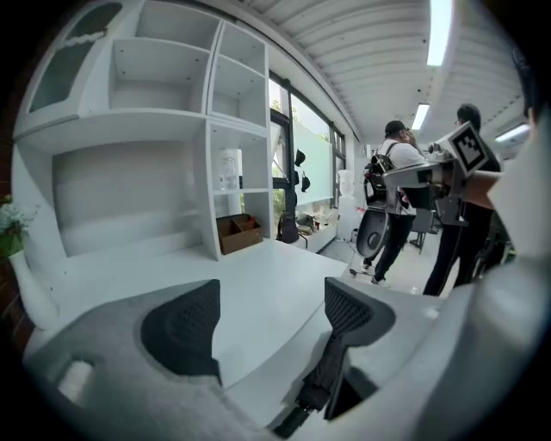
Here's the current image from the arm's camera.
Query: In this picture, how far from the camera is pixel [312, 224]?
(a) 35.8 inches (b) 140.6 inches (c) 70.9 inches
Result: c
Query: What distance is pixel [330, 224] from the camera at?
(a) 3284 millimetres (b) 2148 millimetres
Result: b
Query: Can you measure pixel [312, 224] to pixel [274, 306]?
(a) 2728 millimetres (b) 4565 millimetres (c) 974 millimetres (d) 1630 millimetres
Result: d
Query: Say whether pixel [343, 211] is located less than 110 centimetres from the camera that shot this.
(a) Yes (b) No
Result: b
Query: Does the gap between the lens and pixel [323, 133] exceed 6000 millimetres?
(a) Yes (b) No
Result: b
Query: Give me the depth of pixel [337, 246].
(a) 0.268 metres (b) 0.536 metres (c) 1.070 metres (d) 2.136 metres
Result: d
